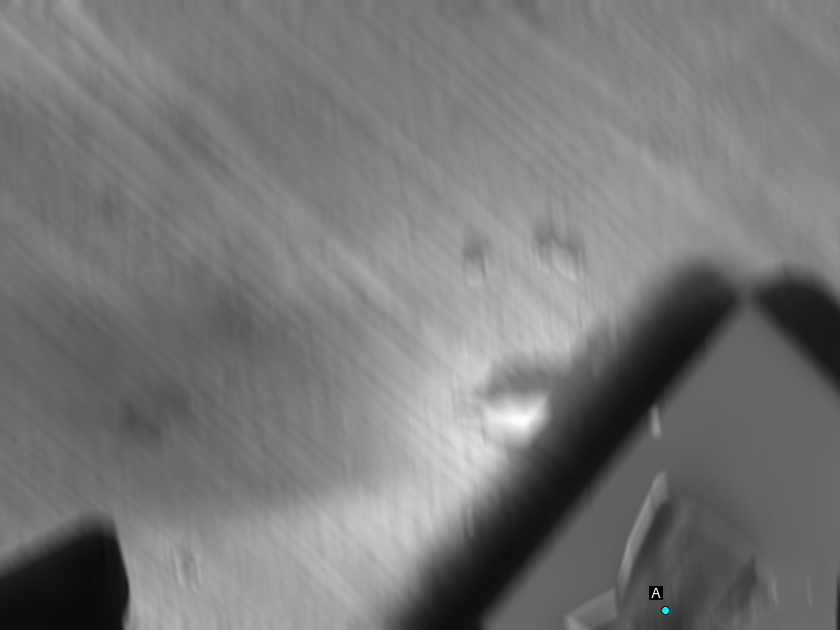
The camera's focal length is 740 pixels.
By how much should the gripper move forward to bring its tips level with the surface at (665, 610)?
About 12.5cm along the axis.
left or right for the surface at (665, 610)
Right!
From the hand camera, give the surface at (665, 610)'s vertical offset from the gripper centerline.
Moving 15.1cm down aligns it.
